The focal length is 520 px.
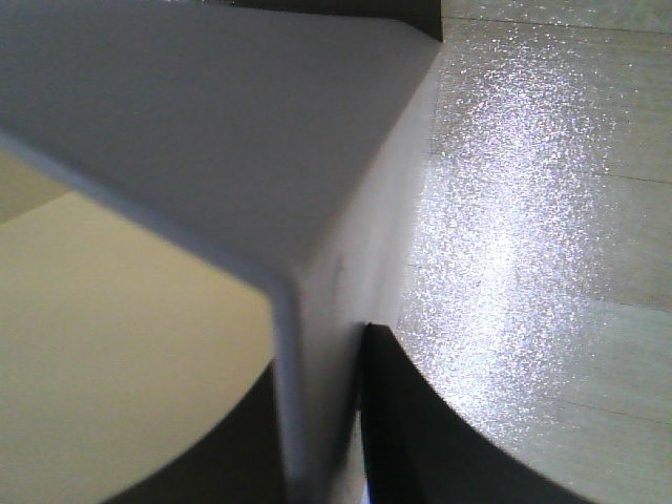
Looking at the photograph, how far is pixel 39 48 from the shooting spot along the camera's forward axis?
0.093 m

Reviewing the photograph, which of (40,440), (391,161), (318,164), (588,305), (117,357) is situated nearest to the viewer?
(318,164)

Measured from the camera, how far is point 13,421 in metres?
0.238

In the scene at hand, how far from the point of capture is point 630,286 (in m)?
0.544

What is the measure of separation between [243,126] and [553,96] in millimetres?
501

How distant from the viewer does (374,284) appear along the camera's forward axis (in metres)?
0.122

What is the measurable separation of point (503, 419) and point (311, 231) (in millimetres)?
634

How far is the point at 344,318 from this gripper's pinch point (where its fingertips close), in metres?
0.039

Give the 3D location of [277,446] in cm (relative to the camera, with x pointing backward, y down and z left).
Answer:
(-7.1, 2.9, 0.9)

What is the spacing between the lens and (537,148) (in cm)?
53.2

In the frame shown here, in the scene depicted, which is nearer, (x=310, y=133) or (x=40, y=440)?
(x=310, y=133)

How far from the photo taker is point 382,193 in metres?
0.101

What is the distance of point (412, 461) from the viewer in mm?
68

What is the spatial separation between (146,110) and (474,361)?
23.15 inches

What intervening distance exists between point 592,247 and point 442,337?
190mm

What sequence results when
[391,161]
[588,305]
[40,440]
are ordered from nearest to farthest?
1. [391,161]
2. [40,440]
3. [588,305]

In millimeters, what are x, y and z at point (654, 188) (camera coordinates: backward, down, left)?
(-514, -46, -306)

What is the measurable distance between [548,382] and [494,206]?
0.214m

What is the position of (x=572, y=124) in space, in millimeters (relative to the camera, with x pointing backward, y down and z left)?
(-517, -110, -229)

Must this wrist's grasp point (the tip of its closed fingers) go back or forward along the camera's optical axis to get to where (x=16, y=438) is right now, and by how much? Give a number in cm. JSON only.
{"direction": "forward", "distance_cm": 11.0}

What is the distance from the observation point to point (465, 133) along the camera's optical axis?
54.4cm

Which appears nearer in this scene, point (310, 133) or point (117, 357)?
point (310, 133)

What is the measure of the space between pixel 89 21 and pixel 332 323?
8.8cm

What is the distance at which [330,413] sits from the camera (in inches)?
3.18

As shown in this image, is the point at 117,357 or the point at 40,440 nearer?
the point at 40,440

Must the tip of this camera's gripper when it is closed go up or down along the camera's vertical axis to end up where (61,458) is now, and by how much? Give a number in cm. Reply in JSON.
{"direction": "down", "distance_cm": 6.6}

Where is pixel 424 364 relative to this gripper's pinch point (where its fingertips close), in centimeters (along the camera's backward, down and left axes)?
(-50.8, 12.6, -10.2)
